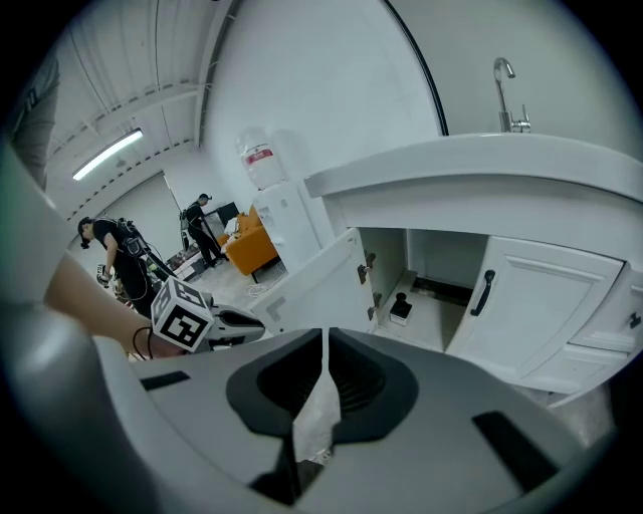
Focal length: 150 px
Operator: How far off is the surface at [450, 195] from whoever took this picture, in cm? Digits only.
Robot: 17.8
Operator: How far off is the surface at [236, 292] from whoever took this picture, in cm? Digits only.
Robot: 172.2
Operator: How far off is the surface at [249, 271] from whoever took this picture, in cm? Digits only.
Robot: 154.2
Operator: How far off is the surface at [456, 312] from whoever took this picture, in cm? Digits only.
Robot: 45.4
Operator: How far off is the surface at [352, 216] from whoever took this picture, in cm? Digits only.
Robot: 33.9
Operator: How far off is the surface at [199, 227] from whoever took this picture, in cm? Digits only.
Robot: 258.7
